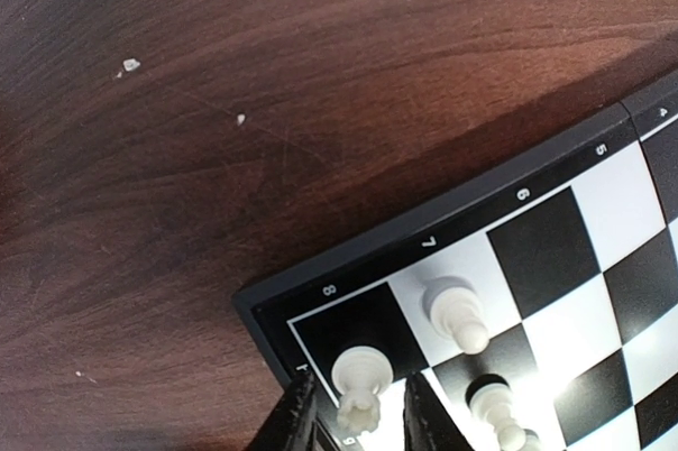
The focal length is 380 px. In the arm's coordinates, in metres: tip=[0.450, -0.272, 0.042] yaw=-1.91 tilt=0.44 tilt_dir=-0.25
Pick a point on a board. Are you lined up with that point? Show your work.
Board: pixel (575, 240)
Where the gripper would land: (361, 387)
Error right in the picture ≈ 0.066 m
Error up in the picture ≈ 0.038 m
Picture right, in the arm's axes = (cos(yaw), sin(yaw)) = (cos(-1.91), sin(-1.91)) = (-0.333, -0.943)
Picture up, in the arm's axes = (-sin(yaw), cos(yaw)) = (0.943, -0.333)
Move = error right × picture right + error up × picture up = 0.066 × (-0.333, -0.943) + 0.038 × (0.943, -0.333) = (0.014, -0.075) m
Goal = tip + move = (0.450, -0.272) + (0.014, -0.075) = (0.464, -0.347) m
Distance to move = √(0.014² + (-0.075)²) = 0.076 m
Lined up (within 0.02 m)? 0.076 ≥ 0.02, so no
